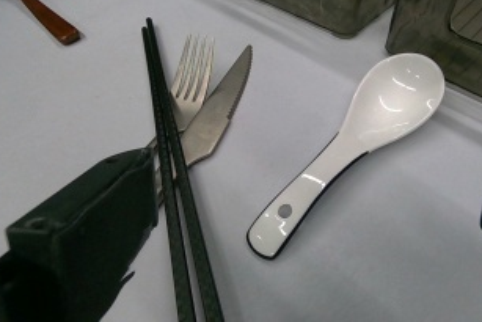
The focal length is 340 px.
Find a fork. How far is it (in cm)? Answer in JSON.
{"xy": [190, 79], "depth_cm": 20.4}
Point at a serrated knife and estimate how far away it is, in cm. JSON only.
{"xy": [214, 113], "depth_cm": 19.5}
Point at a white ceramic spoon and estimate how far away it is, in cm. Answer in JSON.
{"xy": [358, 134], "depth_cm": 16.9}
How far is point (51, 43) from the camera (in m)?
0.255
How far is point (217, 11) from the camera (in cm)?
27.1
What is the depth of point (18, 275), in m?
0.052
